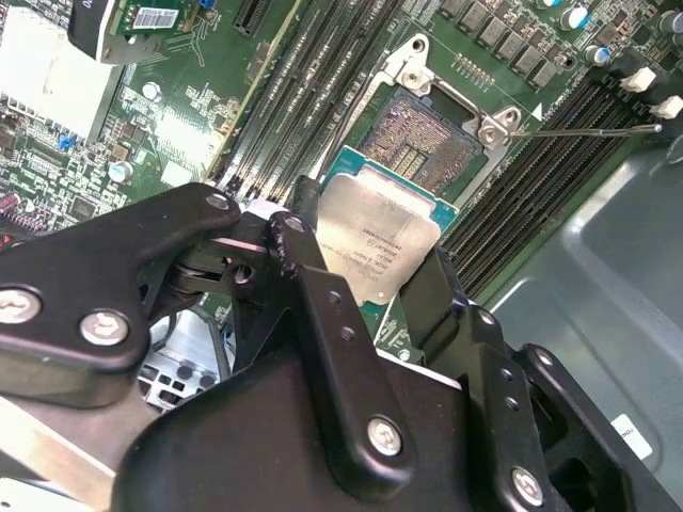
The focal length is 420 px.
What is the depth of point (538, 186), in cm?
21.7
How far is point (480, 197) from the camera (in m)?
0.22
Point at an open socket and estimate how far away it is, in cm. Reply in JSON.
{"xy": [418, 138], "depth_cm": 20.5}
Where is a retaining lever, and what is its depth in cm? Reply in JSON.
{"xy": [576, 131], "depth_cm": 20.1}
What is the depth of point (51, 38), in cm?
18.1
